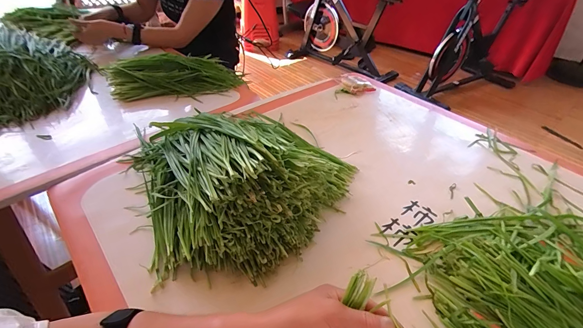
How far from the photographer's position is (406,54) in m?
2.468

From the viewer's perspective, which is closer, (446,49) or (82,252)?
(82,252)

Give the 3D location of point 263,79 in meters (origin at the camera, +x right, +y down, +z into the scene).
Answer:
(-0.222, -0.673, 2.383)

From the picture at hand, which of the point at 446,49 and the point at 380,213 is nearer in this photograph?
the point at 380,213

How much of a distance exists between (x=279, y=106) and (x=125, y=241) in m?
0.452

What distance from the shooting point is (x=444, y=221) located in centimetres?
46.0

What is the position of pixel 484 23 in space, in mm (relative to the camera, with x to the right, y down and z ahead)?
(1512, -1100, 2342)

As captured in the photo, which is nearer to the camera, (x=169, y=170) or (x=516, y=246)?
(x=516, y=246)

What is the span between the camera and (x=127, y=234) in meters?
0.433

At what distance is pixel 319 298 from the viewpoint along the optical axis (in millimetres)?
287

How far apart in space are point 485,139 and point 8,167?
3.055ft

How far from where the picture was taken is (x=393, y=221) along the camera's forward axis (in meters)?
0.462

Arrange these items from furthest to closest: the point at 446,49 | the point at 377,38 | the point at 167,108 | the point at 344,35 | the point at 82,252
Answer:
1. the point at 344,35
2. the point at 377,38
3. the point at 446,49
4. the point at 167,108
5. the point at 82,252

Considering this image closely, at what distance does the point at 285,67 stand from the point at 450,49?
1244 mm

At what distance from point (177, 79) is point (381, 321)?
2.258 feet

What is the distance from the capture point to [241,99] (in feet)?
2.484

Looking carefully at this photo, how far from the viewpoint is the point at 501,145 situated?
633 millimetres

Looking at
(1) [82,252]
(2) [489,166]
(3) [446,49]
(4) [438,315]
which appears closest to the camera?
(4) [438,315]

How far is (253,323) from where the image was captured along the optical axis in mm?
270

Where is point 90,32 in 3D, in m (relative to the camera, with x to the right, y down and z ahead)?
(-0.591, -0.387, 0.880)

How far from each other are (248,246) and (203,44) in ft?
3.130

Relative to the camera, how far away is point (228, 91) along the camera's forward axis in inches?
30.60

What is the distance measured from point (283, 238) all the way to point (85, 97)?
2.169ft
